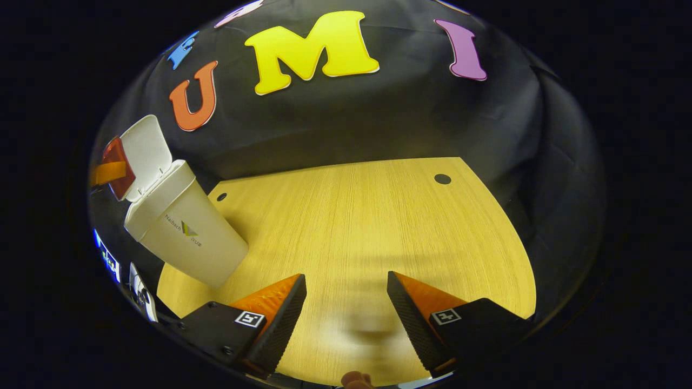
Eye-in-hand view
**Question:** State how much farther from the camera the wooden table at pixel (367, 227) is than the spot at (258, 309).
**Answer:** 334 mm.

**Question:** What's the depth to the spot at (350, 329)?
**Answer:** 228 mm.

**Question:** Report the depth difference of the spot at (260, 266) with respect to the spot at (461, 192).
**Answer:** -91 mm.

